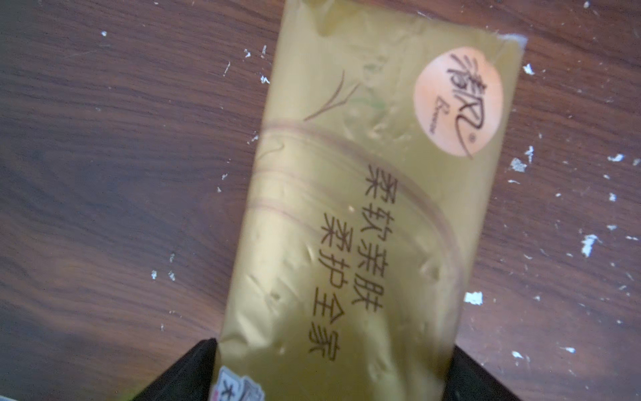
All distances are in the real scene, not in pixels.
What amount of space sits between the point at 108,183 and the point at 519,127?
25.7 cm

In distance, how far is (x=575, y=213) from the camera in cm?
14.6

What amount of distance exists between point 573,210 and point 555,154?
0.04 m

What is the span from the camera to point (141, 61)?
0.439 ft

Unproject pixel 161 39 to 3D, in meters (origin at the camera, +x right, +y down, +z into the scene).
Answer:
(-0.094, -0.098, 0.134)

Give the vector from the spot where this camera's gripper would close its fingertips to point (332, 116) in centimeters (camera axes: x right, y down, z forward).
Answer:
(0.3, -7.8, -2.9)

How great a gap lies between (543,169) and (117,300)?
0.918 ft

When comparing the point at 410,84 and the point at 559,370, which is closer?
the point at 410,84

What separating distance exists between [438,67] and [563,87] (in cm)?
14.5

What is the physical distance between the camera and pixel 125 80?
0.439ft

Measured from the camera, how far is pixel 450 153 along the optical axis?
0.07 m

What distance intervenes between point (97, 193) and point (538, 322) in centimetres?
29.1

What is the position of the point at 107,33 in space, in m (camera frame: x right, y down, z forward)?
(-0.125, -0.101, 0.132)

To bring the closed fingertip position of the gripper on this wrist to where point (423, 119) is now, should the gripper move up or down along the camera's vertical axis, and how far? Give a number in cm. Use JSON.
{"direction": "up", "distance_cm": 7.7}

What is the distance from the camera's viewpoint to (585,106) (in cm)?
14.3

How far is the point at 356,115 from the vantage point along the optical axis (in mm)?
66

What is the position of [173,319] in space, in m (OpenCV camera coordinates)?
(-0.092, 0.061, 0.141)

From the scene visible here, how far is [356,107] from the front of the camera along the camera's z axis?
0.217 feet

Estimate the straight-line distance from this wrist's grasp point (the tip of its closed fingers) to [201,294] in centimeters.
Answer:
8.8

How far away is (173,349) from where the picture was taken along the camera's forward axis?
142 mm

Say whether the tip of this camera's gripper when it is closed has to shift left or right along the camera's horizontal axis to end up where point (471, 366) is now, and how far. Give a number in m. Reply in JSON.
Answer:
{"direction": "right", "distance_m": 0.050}

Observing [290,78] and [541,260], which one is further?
[541,260]

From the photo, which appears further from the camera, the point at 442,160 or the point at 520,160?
the point at 520,160

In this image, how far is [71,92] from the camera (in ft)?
0.44

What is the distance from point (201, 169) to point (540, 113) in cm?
21.5
